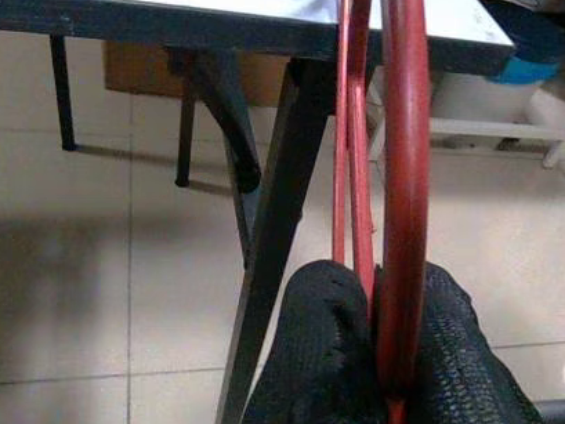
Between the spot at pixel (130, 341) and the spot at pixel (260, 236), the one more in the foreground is the spot at pixel (260, 236).
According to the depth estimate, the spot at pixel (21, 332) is 0.892 m from the camera.
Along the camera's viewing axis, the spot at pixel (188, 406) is 0.854 m out.
